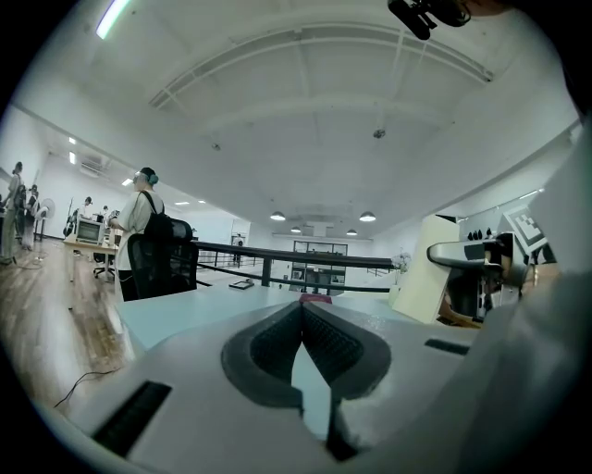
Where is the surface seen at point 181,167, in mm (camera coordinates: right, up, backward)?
(-2473, 1451, -2317)

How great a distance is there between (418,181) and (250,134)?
4.50m

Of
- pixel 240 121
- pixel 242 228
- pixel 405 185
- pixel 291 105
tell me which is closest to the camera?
pixel 291 105

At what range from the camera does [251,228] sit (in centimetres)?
561.7

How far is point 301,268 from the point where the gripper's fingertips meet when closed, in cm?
702.0

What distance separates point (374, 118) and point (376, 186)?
87.59 inches

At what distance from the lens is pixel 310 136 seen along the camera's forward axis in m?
2.63

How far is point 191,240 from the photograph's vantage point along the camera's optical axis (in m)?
0.88

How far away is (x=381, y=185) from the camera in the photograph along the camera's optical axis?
12.128 ft

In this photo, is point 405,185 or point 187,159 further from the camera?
point 405,185

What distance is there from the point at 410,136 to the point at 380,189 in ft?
6.39

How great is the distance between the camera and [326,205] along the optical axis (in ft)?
17.73

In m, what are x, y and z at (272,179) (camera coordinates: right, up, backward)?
(-0.773, 1.734, -4.146)

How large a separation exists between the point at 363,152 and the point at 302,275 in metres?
5.83

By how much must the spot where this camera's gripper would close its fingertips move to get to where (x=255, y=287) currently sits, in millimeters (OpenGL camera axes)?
(-288, -303, -779)

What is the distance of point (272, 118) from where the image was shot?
2252 mm

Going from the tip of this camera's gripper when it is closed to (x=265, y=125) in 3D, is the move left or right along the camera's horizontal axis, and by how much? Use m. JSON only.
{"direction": "left", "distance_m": 0.667}

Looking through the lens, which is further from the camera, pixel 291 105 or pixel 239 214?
pixel 239 214

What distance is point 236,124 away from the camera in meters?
2.31

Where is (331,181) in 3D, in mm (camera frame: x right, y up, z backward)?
(1043, 1605, -4025)

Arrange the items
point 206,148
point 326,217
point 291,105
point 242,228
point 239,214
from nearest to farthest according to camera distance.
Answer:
point 291,105
point 206,148
point 239,214
point 242,228
point 326,217

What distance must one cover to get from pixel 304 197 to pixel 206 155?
3.44m

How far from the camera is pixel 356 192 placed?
4299 mm

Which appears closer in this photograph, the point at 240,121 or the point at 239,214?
the point at 240,121

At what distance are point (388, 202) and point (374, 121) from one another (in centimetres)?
308.4

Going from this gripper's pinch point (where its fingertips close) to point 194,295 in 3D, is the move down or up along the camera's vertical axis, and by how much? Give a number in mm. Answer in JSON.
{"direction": "down", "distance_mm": 241}

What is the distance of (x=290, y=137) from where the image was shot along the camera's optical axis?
106.03 inches
